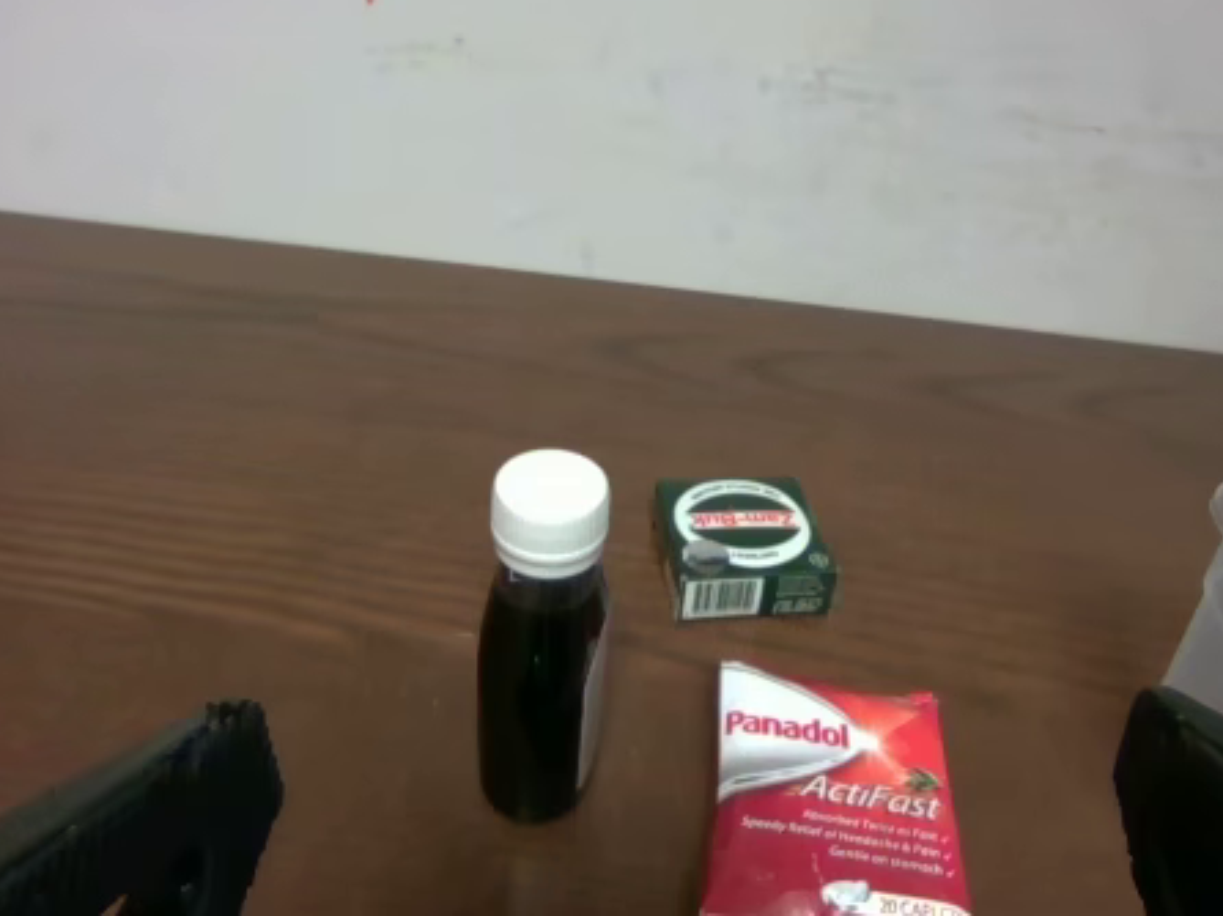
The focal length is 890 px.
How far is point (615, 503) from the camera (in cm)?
40.7
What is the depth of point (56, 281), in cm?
53.9
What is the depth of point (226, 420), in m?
0.432
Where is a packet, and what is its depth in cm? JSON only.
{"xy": [837, 846], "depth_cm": 23.4}
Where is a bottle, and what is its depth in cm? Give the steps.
Position in the image: (544, 626)
Edge pixels: (482, 630), (605, 641)
Apparent size = sqrt((605 - 482)^2 + (641 - 630)^2) = 123 px
Actual size: about 3.3 cm
Distance from the camera = focal length * actual size / apparent size = 890 * 3.3 / 123 = 23.9 cm
